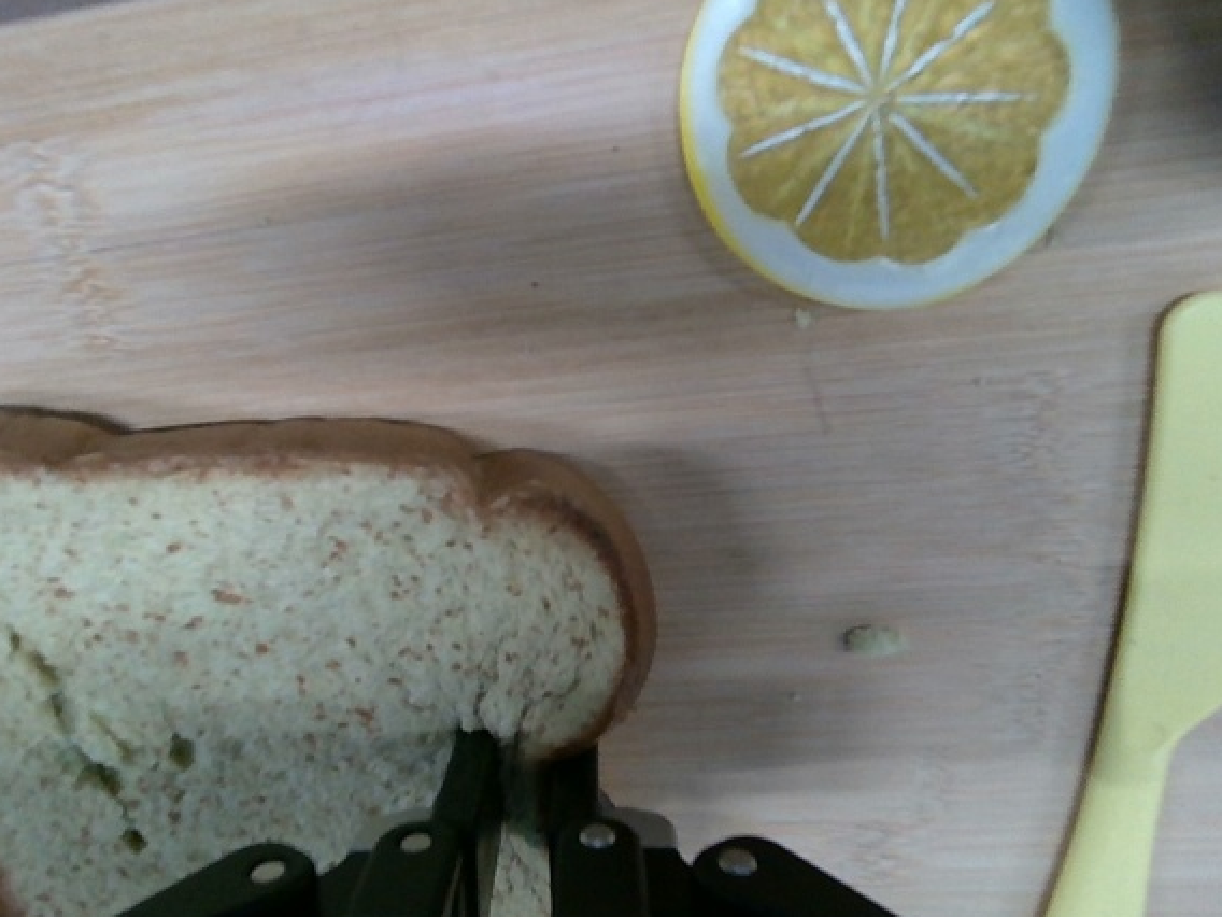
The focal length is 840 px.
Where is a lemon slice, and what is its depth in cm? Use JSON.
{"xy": [896, 106], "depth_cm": 11.6}
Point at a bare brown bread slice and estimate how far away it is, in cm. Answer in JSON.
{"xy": [183, 644], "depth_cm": 15.0}
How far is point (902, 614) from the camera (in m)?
0.151
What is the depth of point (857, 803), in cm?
16.9
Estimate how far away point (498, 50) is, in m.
0.123
